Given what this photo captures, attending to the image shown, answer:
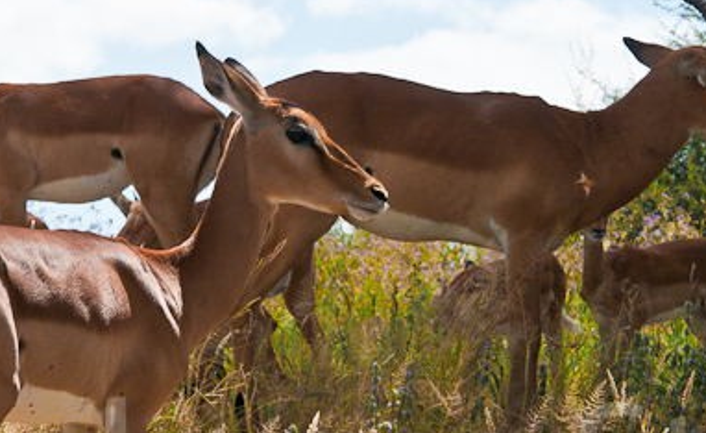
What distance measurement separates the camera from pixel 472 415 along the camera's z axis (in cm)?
1411

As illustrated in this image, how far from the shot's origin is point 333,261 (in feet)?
80.1

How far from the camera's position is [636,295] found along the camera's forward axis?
1834 centimetres

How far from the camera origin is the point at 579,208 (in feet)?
49.7

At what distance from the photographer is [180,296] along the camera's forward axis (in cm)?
938

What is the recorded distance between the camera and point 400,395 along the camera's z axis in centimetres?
1310

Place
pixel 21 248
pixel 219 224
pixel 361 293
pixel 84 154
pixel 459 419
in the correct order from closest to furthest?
pixel 21 248
pixel 219 224
pixel 459 419
pixel 84 154
pixel 361 293

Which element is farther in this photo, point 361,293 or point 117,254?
point 361,293

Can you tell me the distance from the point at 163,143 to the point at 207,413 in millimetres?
3447

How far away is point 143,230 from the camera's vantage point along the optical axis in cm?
1792

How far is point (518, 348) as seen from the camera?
566 inches

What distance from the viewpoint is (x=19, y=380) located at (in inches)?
303

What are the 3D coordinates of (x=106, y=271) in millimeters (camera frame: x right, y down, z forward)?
(-758, 168, 8670)

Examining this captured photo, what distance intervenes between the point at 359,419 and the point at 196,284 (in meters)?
2.72

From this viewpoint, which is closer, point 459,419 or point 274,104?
point 274,104

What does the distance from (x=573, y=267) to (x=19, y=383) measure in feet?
54.6

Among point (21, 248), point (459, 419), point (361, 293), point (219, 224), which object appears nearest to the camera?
point (21, 248)

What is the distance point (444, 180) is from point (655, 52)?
8.99 ft

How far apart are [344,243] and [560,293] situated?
9919 millimetres

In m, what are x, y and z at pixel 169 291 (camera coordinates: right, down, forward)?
(-0.60, 0.25, 9.23)

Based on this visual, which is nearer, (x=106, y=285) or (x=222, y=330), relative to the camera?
(x=106, y=285)

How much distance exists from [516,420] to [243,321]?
1.66 m

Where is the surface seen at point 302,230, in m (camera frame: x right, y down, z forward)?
(-0.26, 0.07, 14.16)
